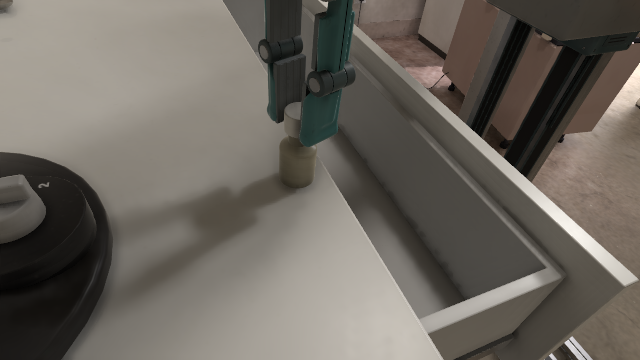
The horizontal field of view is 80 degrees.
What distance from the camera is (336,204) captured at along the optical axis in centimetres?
28.0

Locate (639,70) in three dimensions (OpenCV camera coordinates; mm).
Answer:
(2318, -794, 2776)

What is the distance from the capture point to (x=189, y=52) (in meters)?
0.430

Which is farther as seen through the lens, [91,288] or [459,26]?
[459,26]

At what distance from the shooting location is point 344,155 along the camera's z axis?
60.4cm

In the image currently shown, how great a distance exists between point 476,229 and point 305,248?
8.79 inches

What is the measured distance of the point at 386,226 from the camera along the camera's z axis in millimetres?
505

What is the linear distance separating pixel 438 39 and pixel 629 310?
1949 millimetres

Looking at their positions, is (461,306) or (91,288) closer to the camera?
(91,288)

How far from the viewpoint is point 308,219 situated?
0.877 ft

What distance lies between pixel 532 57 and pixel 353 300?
176.6 centimetres

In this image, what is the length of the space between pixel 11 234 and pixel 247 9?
0.681 metres

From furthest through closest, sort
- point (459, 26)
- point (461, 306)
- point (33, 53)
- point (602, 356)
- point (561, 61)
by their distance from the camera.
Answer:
point (459, 26)
point (602, 356)
point (561, 61)
point (33, 53)
point (461, 306)

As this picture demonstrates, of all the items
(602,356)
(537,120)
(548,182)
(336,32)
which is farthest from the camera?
(548,182)

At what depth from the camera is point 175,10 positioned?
1.679 feet

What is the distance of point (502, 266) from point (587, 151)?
2.041 m

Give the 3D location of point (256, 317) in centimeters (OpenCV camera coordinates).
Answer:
(-3.5, 7.6, 21.3)

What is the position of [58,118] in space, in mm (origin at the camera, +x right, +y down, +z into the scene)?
(-223, -52, 326)

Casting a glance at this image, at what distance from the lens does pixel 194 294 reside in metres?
0.220

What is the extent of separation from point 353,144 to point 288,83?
380mm

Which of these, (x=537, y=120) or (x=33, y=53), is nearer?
(x=33, y=53)

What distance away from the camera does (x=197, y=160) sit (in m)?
0.302

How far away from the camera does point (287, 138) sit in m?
0.274
